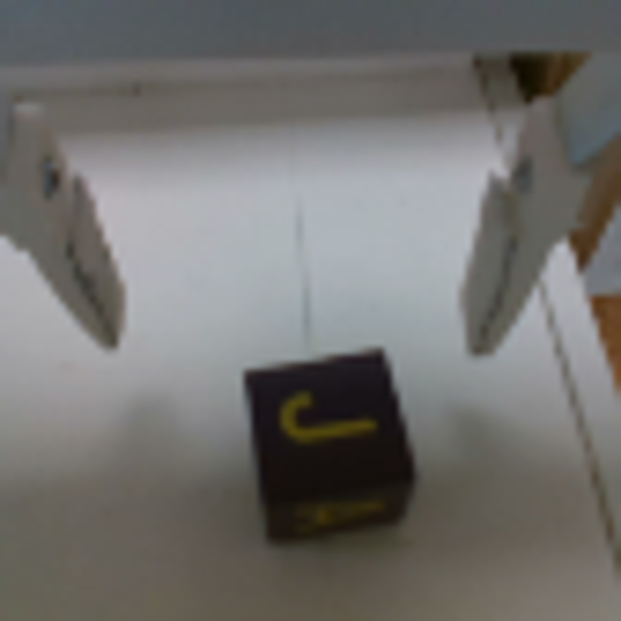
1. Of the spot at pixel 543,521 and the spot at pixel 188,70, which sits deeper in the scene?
The spot at pixel 188,70.
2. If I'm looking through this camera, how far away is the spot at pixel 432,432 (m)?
Approx. 0.218 metres.
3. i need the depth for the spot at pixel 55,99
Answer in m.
Approx. 0.289 metres.
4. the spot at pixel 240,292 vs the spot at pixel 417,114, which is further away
The spot at pixel 417,114.
